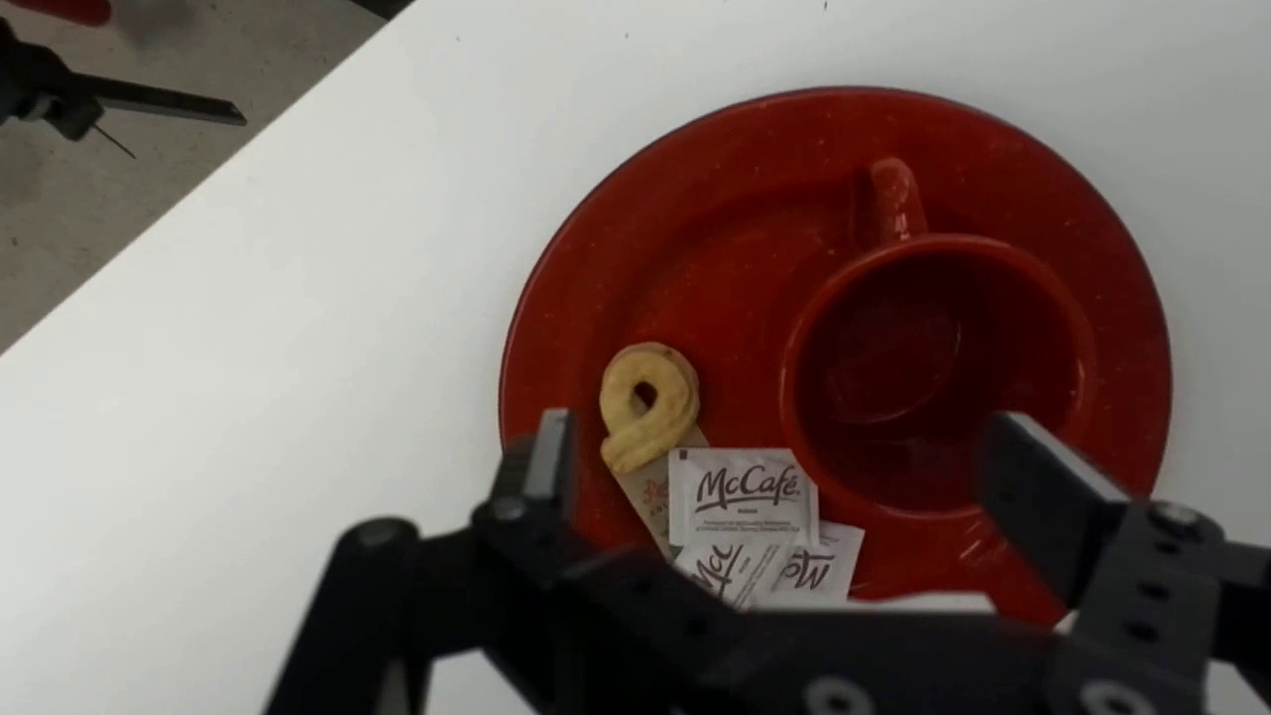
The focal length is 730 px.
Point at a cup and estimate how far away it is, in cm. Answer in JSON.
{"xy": [941, 336], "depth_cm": 28.3}
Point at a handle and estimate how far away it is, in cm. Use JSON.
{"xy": [898, 202], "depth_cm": 23.2}
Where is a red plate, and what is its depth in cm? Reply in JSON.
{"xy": [686, 261], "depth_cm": 29.0}
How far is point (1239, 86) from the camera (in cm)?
27.6
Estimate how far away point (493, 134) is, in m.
0.30
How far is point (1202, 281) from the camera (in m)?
0.29
